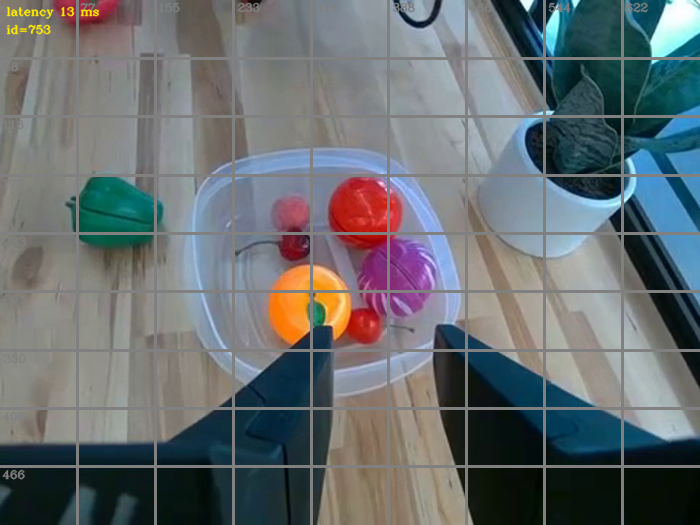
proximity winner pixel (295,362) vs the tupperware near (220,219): pixel (295,362)
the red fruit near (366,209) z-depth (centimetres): 31.9
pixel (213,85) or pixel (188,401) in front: pixel (188,401)
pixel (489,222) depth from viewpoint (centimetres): 40.7
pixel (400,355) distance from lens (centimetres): 31.9
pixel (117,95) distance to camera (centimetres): 40.0
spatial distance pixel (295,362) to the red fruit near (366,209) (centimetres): 24.1
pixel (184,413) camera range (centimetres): 28.6
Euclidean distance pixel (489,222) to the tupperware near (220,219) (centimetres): 22.2
